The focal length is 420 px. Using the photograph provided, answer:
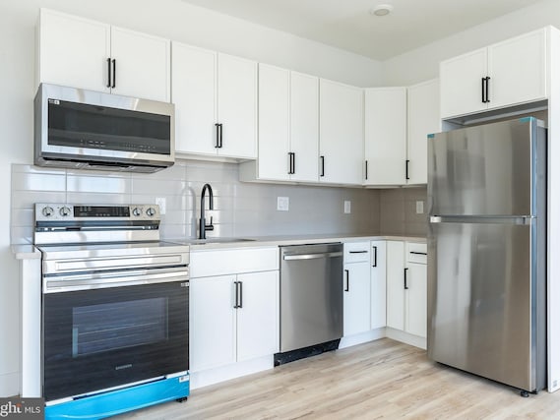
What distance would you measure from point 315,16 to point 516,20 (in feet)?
5.15

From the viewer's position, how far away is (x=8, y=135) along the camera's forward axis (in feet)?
8.45

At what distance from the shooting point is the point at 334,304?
10.7ft

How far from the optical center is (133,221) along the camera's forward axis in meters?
2.85

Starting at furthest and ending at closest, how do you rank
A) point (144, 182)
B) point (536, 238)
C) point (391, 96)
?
point (391, 96) > point (144, 182) > point (536, 238)

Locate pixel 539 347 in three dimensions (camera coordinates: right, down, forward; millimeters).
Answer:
(1576, 836, 2519)

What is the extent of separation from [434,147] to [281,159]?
113cm

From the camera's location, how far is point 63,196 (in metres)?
2.69

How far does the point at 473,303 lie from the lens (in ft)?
8.96

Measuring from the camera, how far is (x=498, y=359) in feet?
8.58

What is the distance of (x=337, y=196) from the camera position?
13.4 ft

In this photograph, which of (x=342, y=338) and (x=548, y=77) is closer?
(x=548, y=77)

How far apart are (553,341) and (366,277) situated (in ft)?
4.51

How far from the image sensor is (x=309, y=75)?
3.55 meters

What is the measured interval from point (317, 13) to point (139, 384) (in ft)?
9.54

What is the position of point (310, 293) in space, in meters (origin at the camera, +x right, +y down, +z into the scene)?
(0.23, 0.62, 3.12)

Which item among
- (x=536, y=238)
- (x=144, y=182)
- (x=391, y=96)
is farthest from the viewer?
(x=391, y=96)

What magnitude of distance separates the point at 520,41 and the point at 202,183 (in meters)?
2.37

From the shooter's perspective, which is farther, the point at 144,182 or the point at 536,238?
the point at 144,182

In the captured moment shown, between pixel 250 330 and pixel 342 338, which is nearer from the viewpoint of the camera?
pixel 250 330

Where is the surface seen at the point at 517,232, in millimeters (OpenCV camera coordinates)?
(1434, 137, 2515)

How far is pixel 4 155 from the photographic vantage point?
8.40 feet

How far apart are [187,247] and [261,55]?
1.91 m
